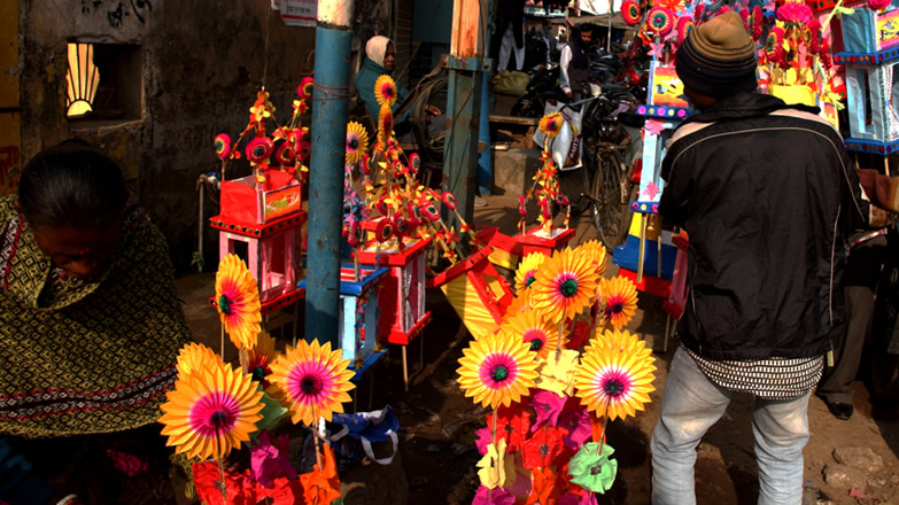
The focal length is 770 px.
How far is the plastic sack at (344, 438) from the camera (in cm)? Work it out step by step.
Edge pixels: (303, 445), (398, 434)
Physical size ≈ 32.8 cm
Apparent size = √((398 − 303)² + (445 − 434)²) = 96 px
Distance = focal length × physical size / apparent size = 770 × 32.8 / 96 = 263.1 cm
